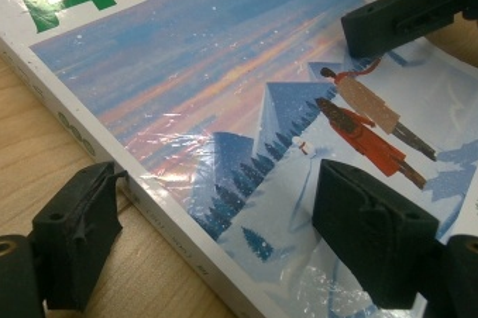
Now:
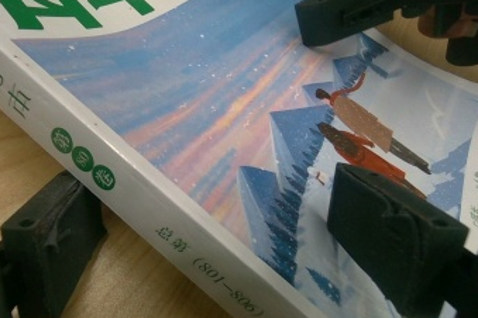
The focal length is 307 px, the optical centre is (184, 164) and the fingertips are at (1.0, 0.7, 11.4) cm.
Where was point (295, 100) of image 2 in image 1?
[297, 74]
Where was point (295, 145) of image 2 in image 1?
[286, 115]
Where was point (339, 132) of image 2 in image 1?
[338, 109]
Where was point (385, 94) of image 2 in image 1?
[399, 82]
